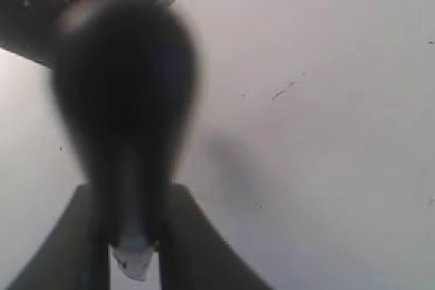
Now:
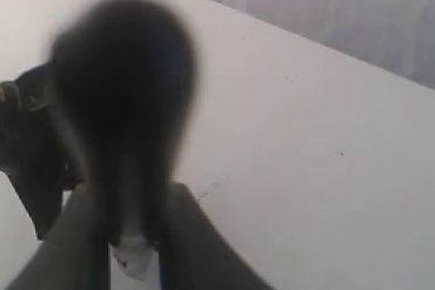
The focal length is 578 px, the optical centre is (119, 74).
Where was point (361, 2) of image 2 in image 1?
out of view
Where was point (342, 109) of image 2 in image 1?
out of view
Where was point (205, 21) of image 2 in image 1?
out of view
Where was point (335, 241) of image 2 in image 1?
[427, 131]
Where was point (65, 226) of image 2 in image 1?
on the gripper
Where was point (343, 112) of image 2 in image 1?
out of view
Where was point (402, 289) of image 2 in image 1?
out of view
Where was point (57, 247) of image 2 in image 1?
on the gripper
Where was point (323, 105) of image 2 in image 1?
out of view
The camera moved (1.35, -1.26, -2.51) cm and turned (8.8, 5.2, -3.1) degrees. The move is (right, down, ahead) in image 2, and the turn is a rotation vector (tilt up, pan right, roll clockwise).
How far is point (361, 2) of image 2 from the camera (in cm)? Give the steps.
Match in image 1: out of view, so can't triangulate
Estimated depth ≈ 79.5 cm
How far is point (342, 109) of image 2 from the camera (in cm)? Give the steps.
Match in image 1: out of view, so can't triangulate
Estimated depth ≈ 61.7 cm
